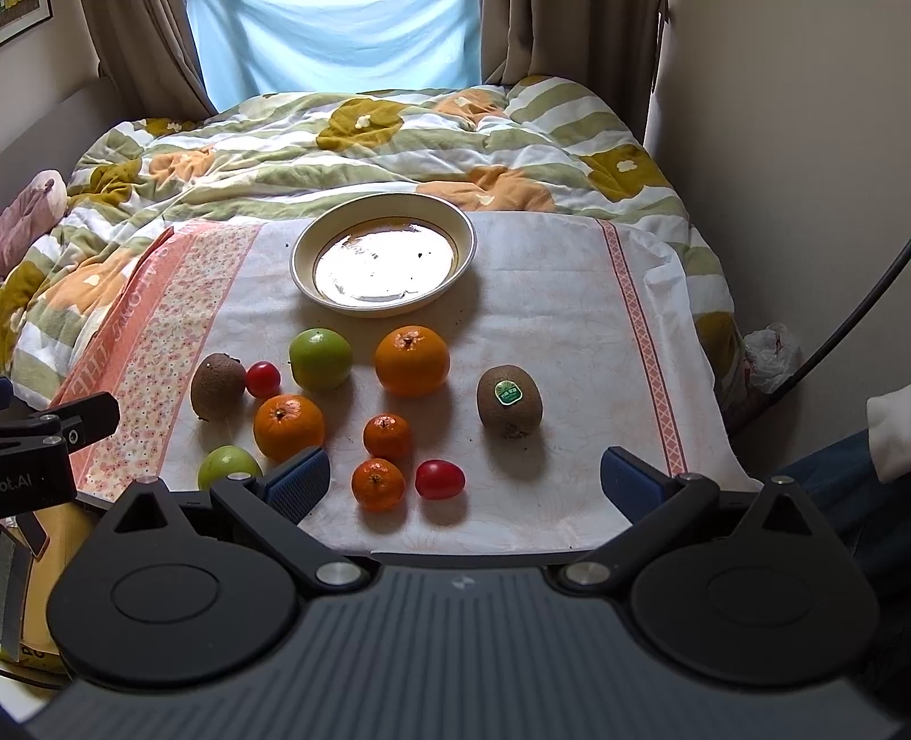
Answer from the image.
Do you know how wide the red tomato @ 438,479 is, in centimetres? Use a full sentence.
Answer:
To grasp the red tomato @ 438,479, the gripper must open about 3.7 cm.
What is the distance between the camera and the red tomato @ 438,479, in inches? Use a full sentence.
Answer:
The distance from the camera to the red tomato @ 438,479 is 11.7 in.
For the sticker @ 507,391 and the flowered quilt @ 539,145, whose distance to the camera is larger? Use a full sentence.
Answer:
Of the sticker @ 507,391 and the flowered quilt @ 539,145, the one sitting further away is the flowered quilt.
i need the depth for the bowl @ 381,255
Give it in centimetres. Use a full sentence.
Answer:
The camera is separated from the bowl @ 381,255 by 46.7 cm.
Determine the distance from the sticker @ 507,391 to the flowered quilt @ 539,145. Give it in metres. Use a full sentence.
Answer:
The 3D distance between the sticker @ 507,391 and the flowered quilt @ 539,145 comes to 0.796 m.
